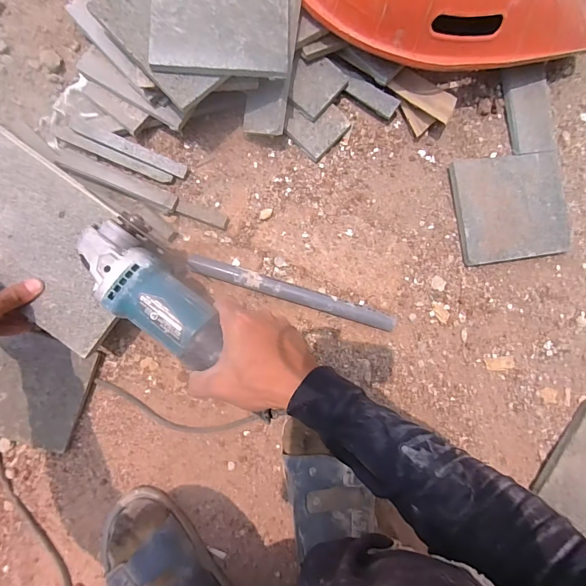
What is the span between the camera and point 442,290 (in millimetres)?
510

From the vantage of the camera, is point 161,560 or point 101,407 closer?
point 161,560

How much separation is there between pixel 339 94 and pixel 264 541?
1.932 feet

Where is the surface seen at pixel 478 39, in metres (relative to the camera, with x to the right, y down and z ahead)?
(0.217, -0.296, 0.447)

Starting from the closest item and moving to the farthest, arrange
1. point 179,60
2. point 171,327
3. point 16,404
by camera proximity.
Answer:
point 171,327
point 179,60
point 16,404

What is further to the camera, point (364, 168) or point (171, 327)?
point (364, 168)

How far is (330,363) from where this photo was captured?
0.499m

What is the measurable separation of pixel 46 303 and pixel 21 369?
107 millimetres

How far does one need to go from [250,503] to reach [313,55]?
574 mm

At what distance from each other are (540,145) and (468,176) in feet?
0.375

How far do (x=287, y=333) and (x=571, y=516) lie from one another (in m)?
0.484

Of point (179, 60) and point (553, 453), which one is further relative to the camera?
point (553, 453)

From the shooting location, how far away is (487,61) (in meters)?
0.452

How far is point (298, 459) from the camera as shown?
449 millimetres

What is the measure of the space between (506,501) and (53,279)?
1.535 feet

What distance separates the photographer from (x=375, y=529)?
0.439 m

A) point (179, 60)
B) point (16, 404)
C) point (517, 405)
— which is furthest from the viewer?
point (517, 405)

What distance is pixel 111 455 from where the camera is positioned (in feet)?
1.597

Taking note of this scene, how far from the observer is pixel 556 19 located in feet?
1.482

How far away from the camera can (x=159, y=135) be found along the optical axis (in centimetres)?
51.6

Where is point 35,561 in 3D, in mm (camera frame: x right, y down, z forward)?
(-328, 342, 488)

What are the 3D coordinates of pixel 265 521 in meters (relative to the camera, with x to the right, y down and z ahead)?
(-0.035, 0.291, 0.488)

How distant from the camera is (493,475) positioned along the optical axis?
262mm
